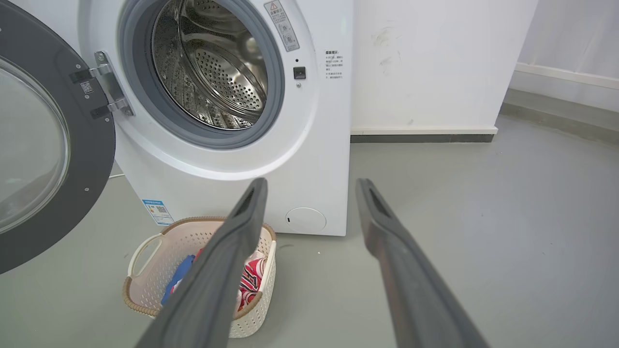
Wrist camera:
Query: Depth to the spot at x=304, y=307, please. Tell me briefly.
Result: Along the camera's viewing axis, the spot at x=304, y=307 is 56.6 cm out.
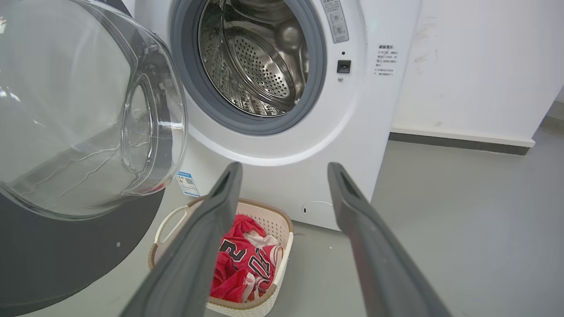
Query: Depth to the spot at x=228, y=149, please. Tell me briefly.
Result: Along the camera's viewing axis, the spot at x=228, y=149 is 59.0 cm out.
